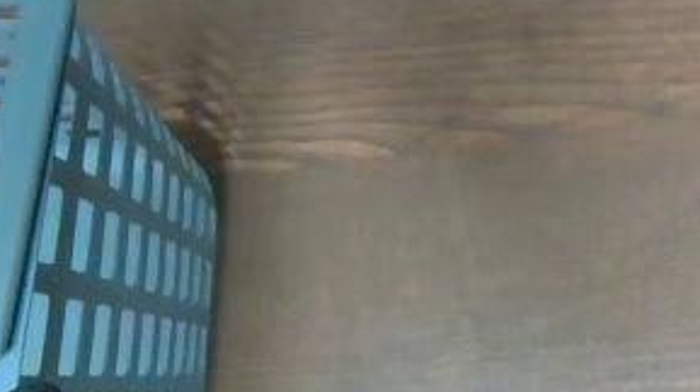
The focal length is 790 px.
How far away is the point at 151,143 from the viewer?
1.213ft

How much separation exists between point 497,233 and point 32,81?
308mm

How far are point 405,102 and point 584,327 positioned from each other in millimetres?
180

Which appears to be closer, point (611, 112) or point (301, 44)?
point (611, 112)

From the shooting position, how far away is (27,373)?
26.0 cm

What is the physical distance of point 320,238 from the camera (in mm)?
502

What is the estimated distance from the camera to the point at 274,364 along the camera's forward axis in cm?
49.0

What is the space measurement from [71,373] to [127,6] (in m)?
0.348

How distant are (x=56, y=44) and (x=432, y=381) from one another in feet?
1.007

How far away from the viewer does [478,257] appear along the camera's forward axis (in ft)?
1.572

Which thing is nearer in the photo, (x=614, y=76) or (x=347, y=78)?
(x=614, y=76)

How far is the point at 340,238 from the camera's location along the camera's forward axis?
499 millimetres

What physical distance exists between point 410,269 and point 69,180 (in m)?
0.248

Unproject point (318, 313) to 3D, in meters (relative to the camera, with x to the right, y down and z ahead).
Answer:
(-0.018, 0.071, 0.492)

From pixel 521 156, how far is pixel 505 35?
8.4cm

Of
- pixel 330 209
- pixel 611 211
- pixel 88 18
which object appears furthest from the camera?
pixel 88 18

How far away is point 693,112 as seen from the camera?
471 mm

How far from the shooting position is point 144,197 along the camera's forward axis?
0.358 meters

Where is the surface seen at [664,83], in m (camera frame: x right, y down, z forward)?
(0.200, -0.071, 0.479)

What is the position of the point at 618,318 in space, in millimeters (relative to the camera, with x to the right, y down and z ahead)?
(159, 72, 454)

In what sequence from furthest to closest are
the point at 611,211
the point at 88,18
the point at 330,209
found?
the point at 88,18
the point at 330,209
the point at 611,211

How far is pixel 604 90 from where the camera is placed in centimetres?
48.6

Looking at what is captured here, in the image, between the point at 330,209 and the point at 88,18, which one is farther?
the point at 88,18
